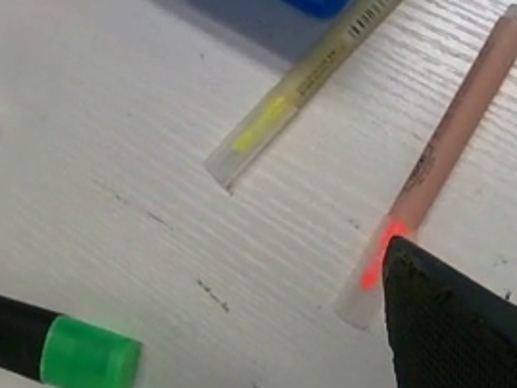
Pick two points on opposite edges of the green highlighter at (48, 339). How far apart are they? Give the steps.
Actual span ≈ 2.6 cm
Endpoints: (36, 379), (57, 313)
Apparent span = √((57 − 36)² + (379 − 313)²) = 69 px
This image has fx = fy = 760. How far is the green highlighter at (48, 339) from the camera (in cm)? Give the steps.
Distance from the camera = focal length × actual span / apparent span = 760 × 2.6 / 69 = 28.6 cm
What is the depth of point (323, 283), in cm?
26.7
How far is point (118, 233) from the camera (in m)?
0.29
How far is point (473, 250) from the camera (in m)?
0.25
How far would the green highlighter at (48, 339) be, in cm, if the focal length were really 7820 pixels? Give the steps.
Distance from the camera = focal length × actual span / apparent span = 7820 × 2.6 / 69 = 294.7 cm
